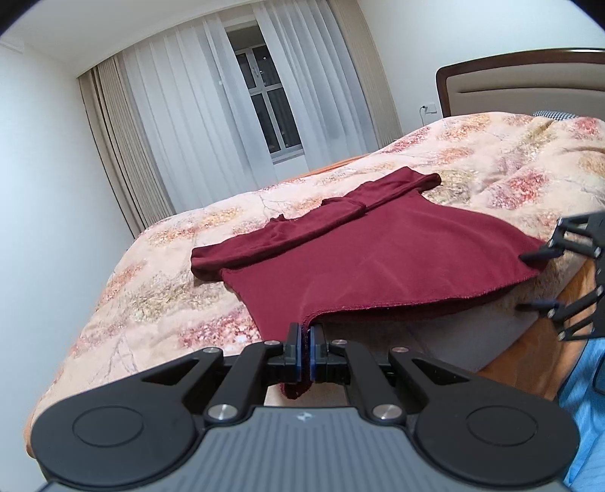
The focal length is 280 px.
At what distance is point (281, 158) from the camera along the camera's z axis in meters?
2.97

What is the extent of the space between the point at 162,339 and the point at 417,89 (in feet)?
9.88

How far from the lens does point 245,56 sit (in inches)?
113.75

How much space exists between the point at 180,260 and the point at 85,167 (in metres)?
2.22

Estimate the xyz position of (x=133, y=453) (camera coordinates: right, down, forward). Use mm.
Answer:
(-35, 39, 39)

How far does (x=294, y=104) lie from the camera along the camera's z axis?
8.533 feet

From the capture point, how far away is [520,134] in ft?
2.32

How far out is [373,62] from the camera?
253.6 centimetres

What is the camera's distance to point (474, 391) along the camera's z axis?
6.0 centimetres

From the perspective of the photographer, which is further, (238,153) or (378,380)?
(238,153)

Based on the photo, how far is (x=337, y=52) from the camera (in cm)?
245.8

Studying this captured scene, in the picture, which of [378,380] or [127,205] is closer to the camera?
[378,380]

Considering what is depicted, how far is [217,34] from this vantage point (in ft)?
6.80

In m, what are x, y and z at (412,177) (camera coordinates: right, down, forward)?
(0.264, -0.209, 0.632)

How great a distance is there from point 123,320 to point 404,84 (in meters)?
3.16

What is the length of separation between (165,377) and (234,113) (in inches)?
115.65

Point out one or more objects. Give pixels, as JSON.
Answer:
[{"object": "window", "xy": [265, 95]}]

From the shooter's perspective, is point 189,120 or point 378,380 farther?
point 189,120
